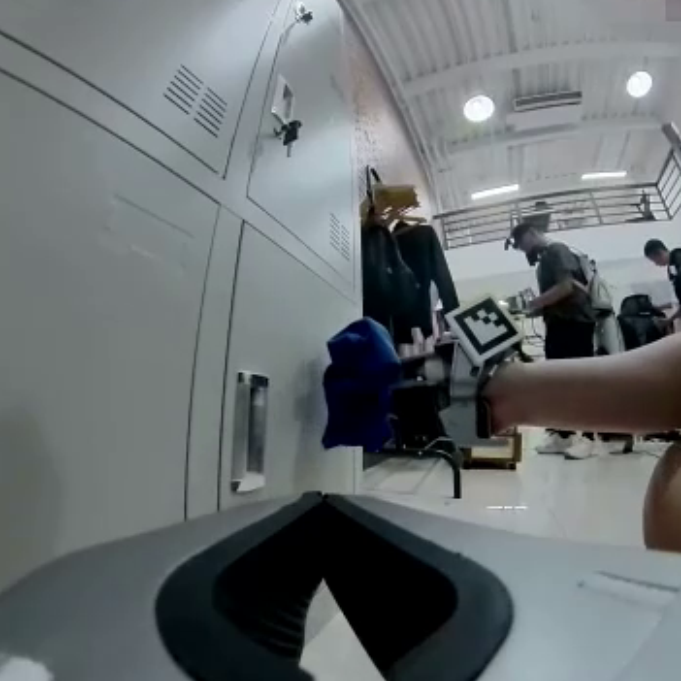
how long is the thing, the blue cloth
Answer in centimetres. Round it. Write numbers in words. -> Fourteen centimetres.
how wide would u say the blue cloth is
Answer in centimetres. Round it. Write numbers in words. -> Seven centimetres.
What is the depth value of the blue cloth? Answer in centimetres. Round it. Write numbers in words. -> Thirty-one centimetres.
